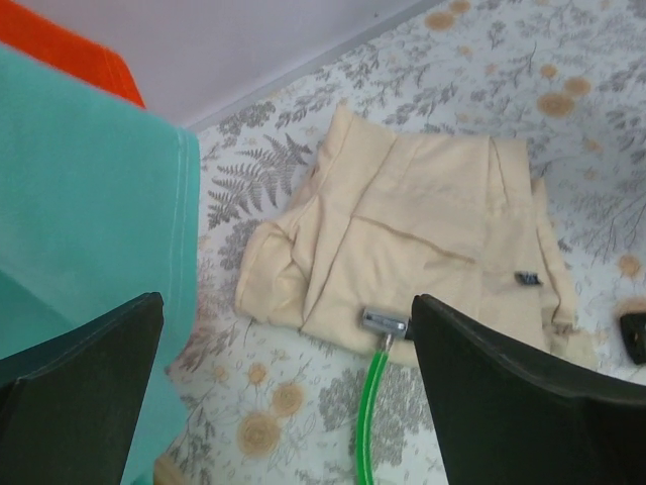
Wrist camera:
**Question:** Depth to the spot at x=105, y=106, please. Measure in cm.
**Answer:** 14.8

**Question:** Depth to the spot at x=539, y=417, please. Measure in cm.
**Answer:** 7.7

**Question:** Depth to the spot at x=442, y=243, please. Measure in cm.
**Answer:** 39.3

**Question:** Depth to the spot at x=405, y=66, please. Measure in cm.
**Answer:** 58.5

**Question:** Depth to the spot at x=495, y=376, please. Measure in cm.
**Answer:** 9.2

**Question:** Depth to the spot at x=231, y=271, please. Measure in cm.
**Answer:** 47.1

